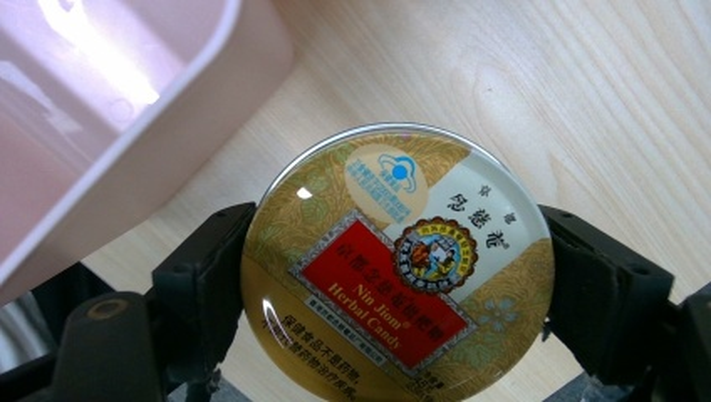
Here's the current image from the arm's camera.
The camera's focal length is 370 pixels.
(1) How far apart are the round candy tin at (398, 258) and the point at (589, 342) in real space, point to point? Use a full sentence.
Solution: Measured point to point, the round candy tin at (398, 258) and the point at (589, 342) are 3.8 centimetres apart.
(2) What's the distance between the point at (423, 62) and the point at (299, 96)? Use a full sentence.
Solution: The segment joining the point at (423, 62) and the point at (299, 96) has a length of 7.2 centimetres.
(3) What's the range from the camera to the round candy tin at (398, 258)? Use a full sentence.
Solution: The camera's distance to the round candy tin at (398, 258) comes out to 6.7 centimetres.
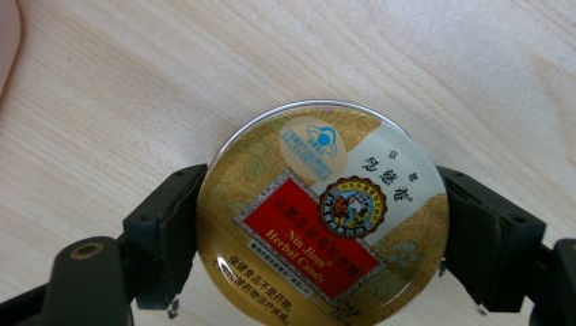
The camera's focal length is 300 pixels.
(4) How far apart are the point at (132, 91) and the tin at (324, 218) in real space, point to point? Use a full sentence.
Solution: Measured point to point, the point at (132, 91) and the tin at (324, 218) are 7.5 centimetres apart.
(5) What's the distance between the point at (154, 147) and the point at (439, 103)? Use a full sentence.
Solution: The segment joining the point at (154, 147) and the point at (439, 103) has a length of 9.5 centimetres.
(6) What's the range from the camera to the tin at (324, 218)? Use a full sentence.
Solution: The camera's distance to the tin at (324, 218) comes out to 6.8 centimetres.
